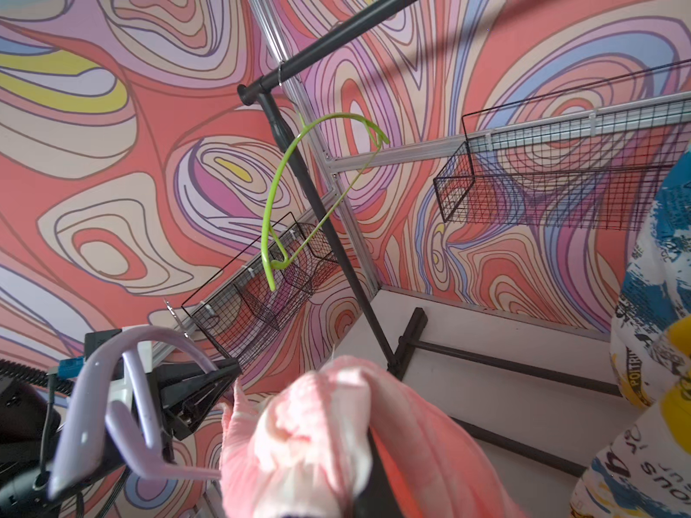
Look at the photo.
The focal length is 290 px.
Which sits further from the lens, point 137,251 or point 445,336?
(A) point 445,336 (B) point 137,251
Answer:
A
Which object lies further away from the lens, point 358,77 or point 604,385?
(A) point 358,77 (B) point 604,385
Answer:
A
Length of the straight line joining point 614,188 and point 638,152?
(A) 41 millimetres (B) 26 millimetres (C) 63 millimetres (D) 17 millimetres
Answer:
C
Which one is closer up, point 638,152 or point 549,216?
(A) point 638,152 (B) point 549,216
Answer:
A
